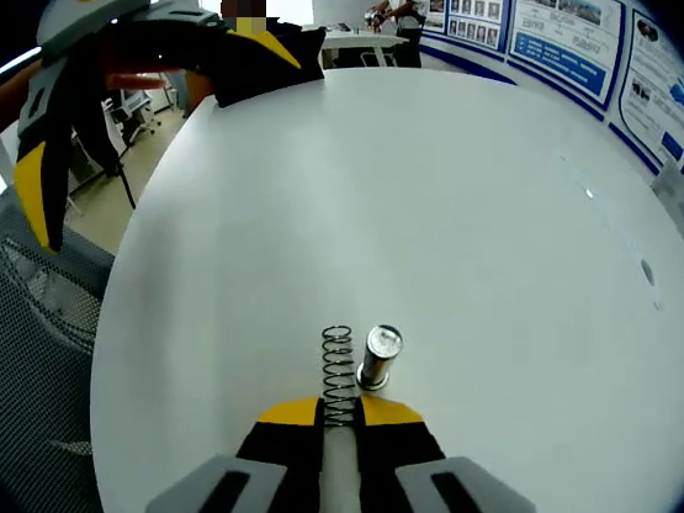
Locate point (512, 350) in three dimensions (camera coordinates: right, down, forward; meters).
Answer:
(0.103, 0.055, 0.125)

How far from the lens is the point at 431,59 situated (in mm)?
2819

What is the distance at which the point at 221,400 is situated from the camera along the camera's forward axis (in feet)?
0.377

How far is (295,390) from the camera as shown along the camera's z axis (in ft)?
0.392

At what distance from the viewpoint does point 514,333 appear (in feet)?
0.430

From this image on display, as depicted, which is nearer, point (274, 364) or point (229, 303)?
point (274, 364)

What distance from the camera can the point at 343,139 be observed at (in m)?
0.271

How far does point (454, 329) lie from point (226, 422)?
0.138 meters

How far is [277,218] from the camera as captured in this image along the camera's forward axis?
7.73 inches

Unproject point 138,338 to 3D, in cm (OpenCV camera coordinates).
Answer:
(-14.5, 5.5, 13.6)

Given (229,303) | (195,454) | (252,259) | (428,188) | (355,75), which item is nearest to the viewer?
(195,454)

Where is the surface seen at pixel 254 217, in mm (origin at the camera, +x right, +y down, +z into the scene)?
(-70, -32, 199)

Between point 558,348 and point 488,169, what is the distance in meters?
0.193

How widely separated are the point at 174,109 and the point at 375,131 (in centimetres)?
476.8

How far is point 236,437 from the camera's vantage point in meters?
0.103

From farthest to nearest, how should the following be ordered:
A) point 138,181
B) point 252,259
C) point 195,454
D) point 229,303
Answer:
point 138,181 > point 252,259 > point 229,303 > point 195,454

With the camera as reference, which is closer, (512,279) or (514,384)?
(514,384)

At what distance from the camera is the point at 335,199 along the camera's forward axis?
0.207 metres

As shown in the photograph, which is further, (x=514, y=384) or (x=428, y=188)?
(x=428, y=188)

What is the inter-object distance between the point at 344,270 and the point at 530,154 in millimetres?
317

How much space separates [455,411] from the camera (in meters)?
0.108

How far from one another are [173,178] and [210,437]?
282 mm

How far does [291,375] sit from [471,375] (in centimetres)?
9.8
